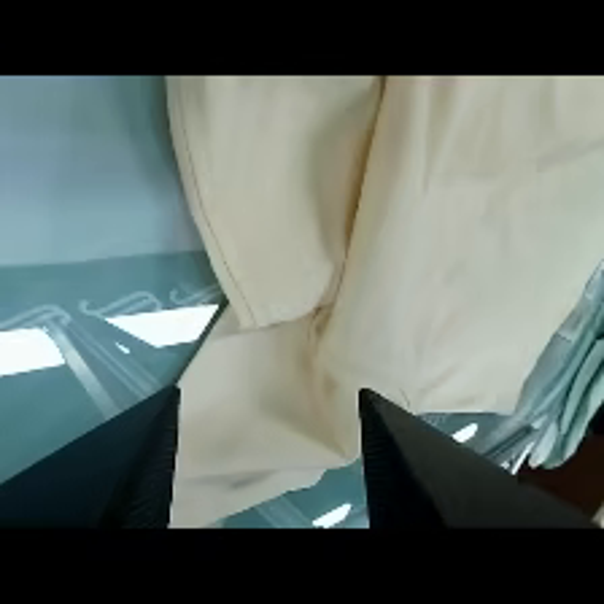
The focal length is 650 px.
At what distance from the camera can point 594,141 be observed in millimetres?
460

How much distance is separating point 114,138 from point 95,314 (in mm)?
60

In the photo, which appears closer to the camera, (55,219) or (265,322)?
(55,219)

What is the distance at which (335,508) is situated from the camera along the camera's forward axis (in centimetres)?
44.6

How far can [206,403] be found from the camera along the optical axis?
0.286 metres

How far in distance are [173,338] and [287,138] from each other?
8.9 cm

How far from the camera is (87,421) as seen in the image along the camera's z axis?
0.785 ft

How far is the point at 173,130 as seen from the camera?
20.9 cm

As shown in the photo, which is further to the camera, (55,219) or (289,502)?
(289,502)

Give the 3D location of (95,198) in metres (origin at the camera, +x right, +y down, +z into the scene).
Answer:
(-0.058, -0.036, 0.201)

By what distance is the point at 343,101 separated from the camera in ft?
0.856

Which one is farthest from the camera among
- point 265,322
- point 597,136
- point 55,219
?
point 597,136

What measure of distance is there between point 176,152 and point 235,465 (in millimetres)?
173

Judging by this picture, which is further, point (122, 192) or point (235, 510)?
point (235, 510)

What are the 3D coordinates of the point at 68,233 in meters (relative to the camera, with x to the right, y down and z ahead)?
(-0.065, -0.024, 0.199)

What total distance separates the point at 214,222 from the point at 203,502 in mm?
152

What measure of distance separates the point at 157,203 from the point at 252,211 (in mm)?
46

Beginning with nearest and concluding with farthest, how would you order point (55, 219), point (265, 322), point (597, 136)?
point (55, 219) → point (265, 322) → point (597, 136)

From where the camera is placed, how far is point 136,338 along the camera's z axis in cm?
23.9

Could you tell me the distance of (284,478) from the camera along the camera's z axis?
370 mm

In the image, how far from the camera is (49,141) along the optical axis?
18.2 centimetres

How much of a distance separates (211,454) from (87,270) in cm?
13.0

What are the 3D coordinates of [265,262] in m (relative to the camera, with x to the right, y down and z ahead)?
(-0.007, -0.021, 0.272)
